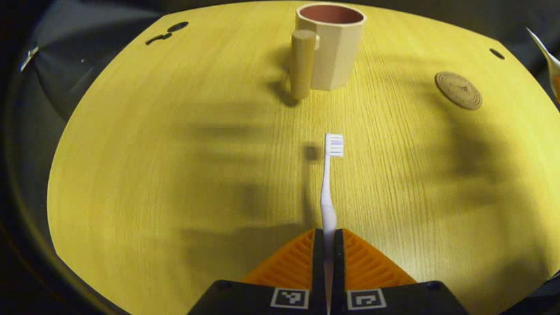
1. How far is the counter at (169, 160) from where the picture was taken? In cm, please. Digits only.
21.7
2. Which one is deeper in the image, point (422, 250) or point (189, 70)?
point (189, 70)
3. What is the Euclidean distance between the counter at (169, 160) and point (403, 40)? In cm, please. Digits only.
44.7
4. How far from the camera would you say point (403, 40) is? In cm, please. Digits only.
30.9
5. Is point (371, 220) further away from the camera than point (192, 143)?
no
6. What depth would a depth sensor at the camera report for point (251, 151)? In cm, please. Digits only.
21.5
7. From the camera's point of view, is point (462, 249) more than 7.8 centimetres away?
yes
